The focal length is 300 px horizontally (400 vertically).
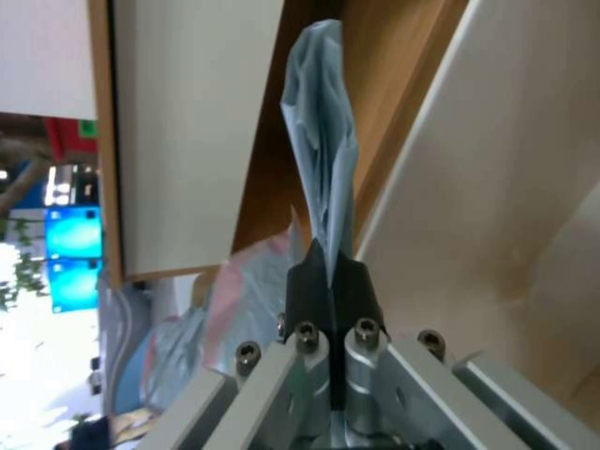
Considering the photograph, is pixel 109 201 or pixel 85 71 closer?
pixel 109 201

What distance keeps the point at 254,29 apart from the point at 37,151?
0.991 meters

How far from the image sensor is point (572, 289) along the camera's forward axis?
329 millimetres

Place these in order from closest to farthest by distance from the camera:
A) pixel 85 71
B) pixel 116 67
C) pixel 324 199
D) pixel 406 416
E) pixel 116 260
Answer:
pixel 406 416 < pixel 324 199 < pixel 116 67 < pixel 116 260 < pixel 85 71

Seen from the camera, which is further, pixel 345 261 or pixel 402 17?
pixel 402 17

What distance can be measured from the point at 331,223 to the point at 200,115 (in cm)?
27.2

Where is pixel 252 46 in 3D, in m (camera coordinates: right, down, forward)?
(-0.054, -0.146, 0.329)

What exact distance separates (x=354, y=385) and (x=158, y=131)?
1.041 feet

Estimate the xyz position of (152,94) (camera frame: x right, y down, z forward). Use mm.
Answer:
(-152, -101, 310)

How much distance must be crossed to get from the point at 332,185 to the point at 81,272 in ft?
19.253

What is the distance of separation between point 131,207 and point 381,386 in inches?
14.32

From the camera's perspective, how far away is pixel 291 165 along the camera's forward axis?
699 mm

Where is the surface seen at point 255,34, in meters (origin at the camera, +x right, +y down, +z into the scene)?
(-0.050, -0.154, 0.324)

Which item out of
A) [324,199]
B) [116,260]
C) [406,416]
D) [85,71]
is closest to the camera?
[406,416]

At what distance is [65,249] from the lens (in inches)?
184.81

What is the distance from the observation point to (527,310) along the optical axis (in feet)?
1.190

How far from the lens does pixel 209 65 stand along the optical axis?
12.64 inches

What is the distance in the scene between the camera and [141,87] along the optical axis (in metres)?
0.300

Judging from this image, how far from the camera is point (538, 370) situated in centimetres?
35.3

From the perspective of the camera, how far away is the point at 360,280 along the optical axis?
0.121 metres

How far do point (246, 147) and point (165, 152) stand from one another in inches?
3.90

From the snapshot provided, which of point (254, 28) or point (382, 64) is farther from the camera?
point (382, 64)

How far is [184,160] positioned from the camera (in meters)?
0.369
